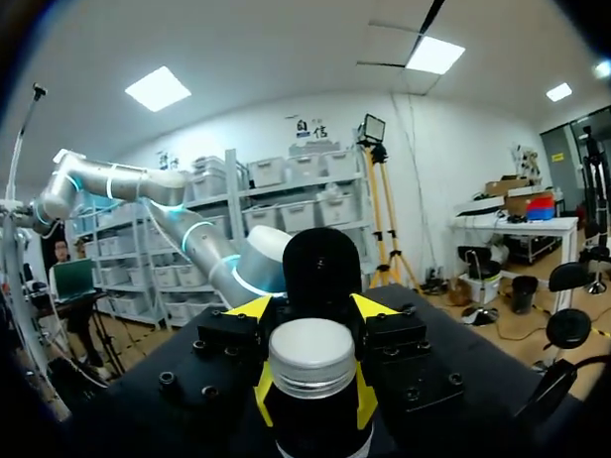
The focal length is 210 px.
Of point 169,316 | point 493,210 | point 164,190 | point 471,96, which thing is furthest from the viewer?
point 471,96

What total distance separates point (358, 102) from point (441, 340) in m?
2.611

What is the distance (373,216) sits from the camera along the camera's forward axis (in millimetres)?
1720

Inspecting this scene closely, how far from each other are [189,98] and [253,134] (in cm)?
93.7

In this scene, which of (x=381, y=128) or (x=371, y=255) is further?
(x=371, y=255)

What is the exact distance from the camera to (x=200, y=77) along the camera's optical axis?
1527 mm

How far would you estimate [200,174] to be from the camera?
1714 millimetres

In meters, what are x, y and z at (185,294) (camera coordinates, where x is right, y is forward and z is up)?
(-1.176, 1.738, -0.641)

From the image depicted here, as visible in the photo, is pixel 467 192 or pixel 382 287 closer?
pixel 382 287

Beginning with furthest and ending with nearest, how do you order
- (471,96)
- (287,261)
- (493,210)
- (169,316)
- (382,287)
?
(471,96), (169,316), (493,210), (382,287), (287,261)

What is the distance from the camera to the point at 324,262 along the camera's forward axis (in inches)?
7.08

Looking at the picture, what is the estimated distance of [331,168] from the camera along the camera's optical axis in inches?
69.73

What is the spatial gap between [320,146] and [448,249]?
1988 mm

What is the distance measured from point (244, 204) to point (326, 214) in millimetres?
728

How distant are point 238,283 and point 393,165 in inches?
90.09

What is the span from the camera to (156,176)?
0.438 m

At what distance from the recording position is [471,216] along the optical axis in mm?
1581

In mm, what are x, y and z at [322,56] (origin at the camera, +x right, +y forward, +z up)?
(145, 1521, 1690)

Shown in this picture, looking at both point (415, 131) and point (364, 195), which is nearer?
point (364, 195)

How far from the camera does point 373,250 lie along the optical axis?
2.028 m

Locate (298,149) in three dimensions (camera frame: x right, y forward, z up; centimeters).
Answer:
(-8.9, 222.8, 89.4)

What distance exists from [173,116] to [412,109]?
3081 millimetres

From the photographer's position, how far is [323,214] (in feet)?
5.606
